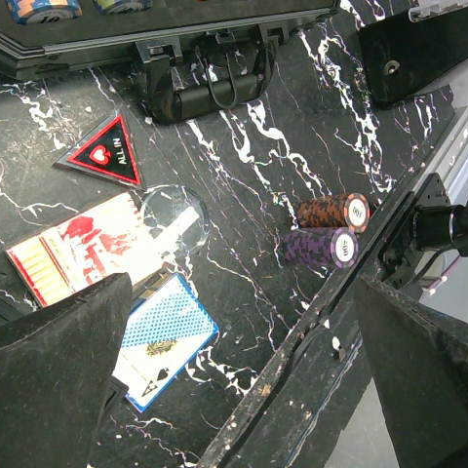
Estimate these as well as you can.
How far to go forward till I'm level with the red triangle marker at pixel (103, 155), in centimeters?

approx. 15.3 centimetres

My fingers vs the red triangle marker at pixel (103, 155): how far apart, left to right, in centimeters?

left by 10.9 centimetres

